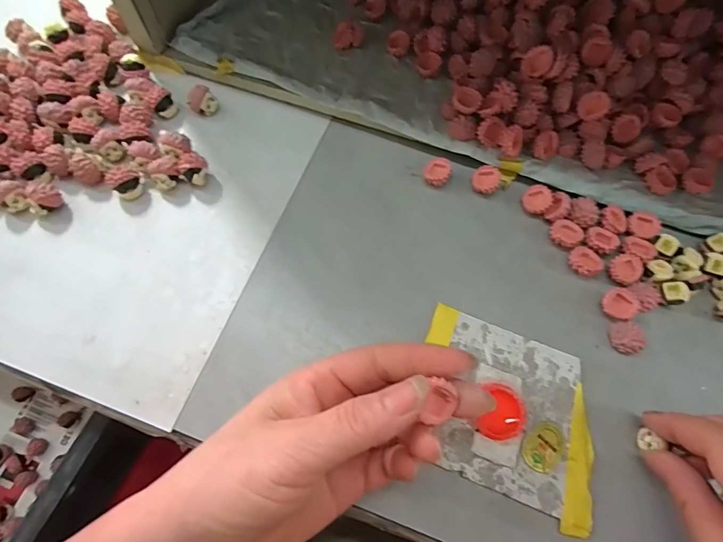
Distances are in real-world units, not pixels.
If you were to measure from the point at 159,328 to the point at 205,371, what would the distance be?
0.04 metres

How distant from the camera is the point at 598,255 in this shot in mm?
270

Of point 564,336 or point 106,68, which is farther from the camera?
point 106,68

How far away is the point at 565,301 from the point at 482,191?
9.4 cm

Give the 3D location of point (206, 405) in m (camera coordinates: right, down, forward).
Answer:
(-0.091, 0.079, 0.235)

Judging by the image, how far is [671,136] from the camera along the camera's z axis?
292mm

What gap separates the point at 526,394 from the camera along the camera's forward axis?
0.781 feet

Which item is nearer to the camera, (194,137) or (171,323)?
(171,323)

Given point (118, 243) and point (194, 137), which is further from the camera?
point (194, 137)

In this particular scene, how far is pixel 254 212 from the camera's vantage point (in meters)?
0.28

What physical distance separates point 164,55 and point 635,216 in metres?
0.37

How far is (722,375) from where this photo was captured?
0.813ft

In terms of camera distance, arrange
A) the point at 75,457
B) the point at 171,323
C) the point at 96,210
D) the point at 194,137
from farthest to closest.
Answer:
the point at 75,457 → the point at 194,137 → the point at 96,210 → the point at 171,323

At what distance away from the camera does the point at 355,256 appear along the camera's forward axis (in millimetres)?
274

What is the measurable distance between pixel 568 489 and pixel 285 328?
0.603 ft

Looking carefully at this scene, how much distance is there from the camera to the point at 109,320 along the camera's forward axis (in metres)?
0.25

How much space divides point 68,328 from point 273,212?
0.15 m

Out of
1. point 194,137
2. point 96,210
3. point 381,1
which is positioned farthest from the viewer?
point 381,1

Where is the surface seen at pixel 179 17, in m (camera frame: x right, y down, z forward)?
(-0.147, -0.204, 0.324)

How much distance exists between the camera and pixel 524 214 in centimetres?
28.8

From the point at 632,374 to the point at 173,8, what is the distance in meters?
0.42

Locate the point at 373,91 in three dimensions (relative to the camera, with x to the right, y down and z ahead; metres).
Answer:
(0.009, -0.137, 0.307)

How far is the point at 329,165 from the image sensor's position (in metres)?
0.30
